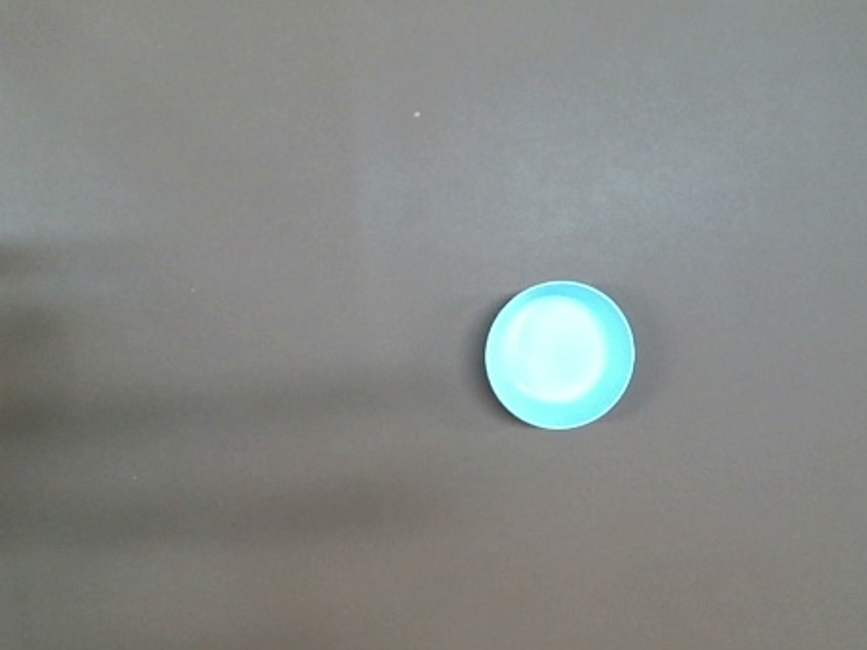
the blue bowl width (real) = 121 millimetres
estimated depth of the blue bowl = 616 millimetres
